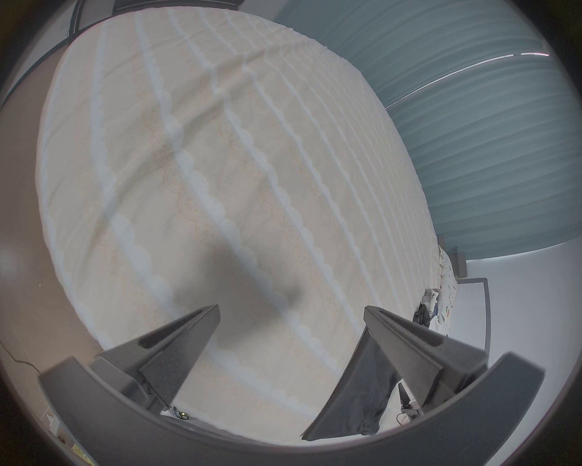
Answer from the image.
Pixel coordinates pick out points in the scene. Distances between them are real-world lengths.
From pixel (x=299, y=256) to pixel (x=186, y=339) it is 143 mm.
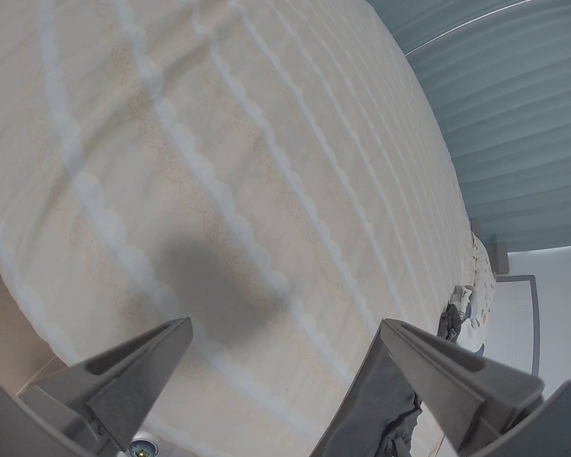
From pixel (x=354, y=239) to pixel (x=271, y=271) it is 125 mm.
